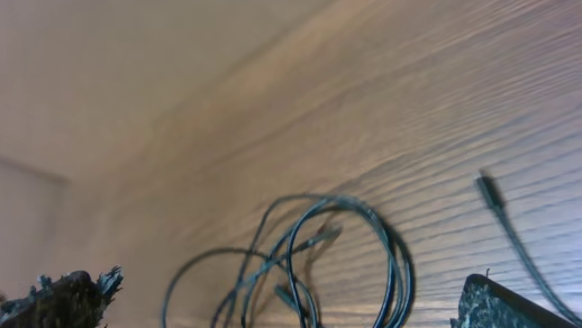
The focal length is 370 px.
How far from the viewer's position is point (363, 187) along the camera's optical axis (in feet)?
1.106

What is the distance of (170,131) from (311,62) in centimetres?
33.0

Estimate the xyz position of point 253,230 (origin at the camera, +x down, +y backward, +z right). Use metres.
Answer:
(0.076, -0.416, -0.043)

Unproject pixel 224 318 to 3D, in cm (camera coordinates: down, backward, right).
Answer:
(16.8, -39.8, -7.3)

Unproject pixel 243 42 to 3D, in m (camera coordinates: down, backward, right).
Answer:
(-0.184, -0.545, -0.072)

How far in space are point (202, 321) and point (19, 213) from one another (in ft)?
2.714

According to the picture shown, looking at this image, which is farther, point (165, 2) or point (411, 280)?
point (165, 2)

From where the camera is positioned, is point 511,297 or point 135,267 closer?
point 511,297

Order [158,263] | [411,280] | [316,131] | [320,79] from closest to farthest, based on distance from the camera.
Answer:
[411,280]
[316,131]
[320,79]
[158,263]

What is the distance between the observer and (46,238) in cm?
94.5

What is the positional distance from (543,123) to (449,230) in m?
0.099

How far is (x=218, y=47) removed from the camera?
55.6 centimetres

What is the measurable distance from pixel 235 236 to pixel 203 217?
0.079 meters

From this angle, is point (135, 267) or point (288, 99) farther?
point (135, 267)

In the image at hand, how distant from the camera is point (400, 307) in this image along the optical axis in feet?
0.905

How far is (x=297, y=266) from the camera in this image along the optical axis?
356mm

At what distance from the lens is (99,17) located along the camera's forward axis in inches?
20.17

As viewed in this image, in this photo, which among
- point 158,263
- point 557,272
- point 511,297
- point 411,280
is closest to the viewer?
point 511,297

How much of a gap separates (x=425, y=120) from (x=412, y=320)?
0.162 meters

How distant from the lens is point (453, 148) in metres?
0.292

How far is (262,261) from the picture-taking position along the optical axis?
38.9cm

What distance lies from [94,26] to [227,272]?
16.08 inches

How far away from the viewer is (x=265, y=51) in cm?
53.9
